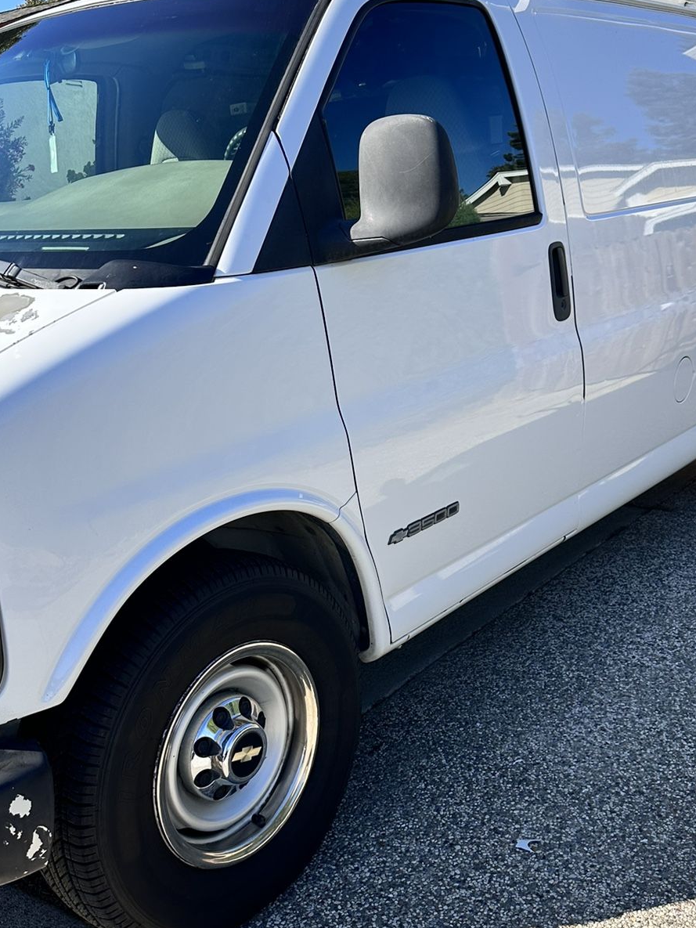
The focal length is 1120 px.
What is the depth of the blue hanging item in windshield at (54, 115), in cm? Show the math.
Edges: (49, 59), (57, 172)
Physical size ≈ 31.0 cm
Size in the image = sqrt((57 - 49)^2 + (172 - 59)^2) = 113 px
Depth = focal length * physical size / size in the image = 1120 * 31.0 / 113 = 307.3 cm
